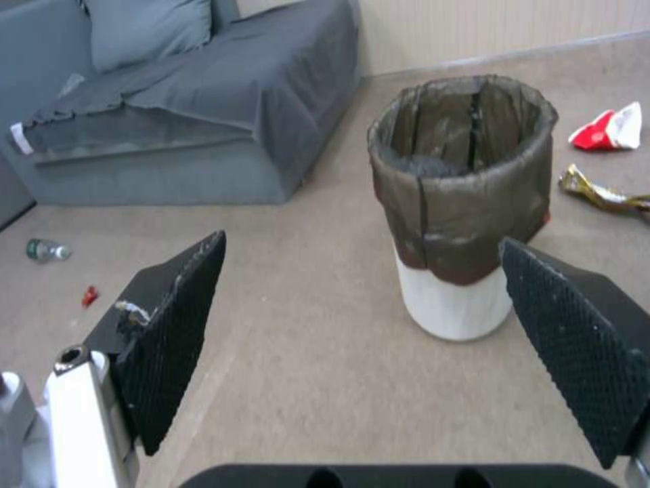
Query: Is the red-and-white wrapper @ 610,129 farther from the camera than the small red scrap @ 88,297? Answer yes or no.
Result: No.
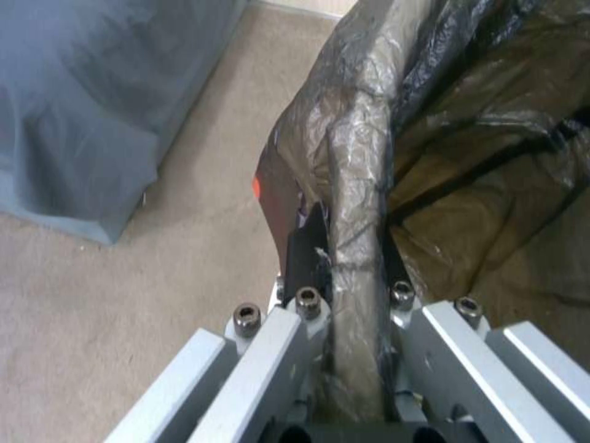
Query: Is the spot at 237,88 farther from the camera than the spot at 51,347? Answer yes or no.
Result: Yes.
